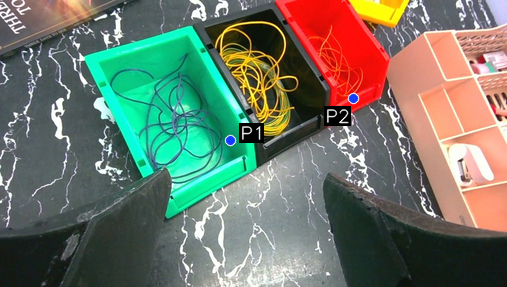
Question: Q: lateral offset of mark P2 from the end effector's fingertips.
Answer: Right by 15.3 cm

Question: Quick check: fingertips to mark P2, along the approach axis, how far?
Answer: 20.8 cm

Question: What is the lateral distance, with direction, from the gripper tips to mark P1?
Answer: Left by 2.1 cm

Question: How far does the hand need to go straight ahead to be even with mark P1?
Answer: 13.3 cm

